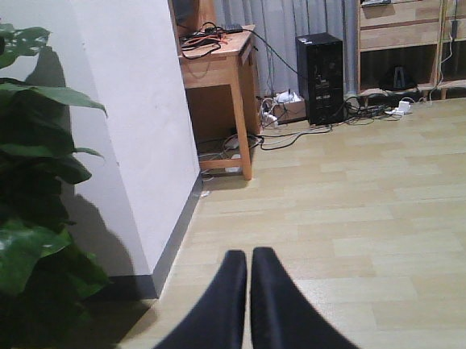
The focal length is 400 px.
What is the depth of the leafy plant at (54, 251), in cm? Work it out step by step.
Real size ≈ 60.7 cm
Endpoints: (54, 87), (54, 344)
Size in the image = 344 - 87 = 257 px
Depth = focal length × real size / size in the image = 400 × 60.7 / 257 = 94.5 cm
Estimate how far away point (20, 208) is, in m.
0.975
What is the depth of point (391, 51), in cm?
335.0
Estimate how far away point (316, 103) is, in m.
2.924
